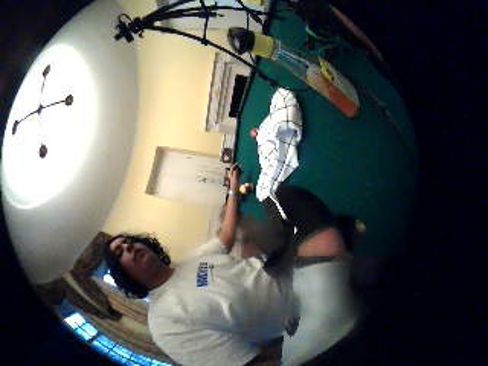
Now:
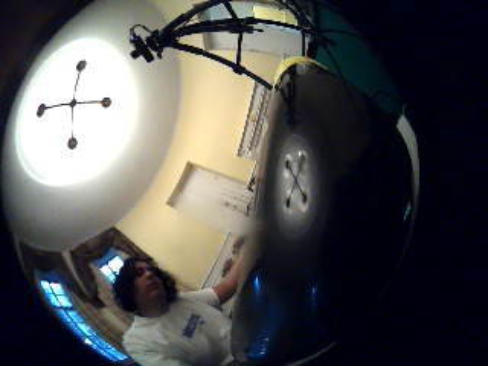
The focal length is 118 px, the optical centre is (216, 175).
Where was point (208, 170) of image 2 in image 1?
[178, 151]
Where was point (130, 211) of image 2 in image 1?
[110, 210]
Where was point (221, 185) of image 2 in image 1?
[195, 162]
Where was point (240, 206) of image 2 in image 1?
[216, 179]
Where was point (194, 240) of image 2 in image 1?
[180, 220]
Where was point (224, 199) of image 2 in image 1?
[200, 175]
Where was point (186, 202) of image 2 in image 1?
[163, 186]
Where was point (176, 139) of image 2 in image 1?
[141, 126]
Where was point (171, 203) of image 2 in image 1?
[149, 191]
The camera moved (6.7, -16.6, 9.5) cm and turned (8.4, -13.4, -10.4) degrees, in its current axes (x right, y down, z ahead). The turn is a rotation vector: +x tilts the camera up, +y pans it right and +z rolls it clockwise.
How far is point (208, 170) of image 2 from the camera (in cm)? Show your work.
Same point in image 1: (178, 151)
Lens distortion: small
Without the rotation = (178, 151) rotated by (-8.4, 13.4, 10.4) degrees = (210, 166)
Shift in y = 166 − 170 = -4 px, too small to triangulate
Depth ≈ 358.8 cm
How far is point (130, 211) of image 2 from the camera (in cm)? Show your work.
Same point in image 1: (110, 210)
Lens distortion: too large to triangulate
Depth ≈ 292.0 cm
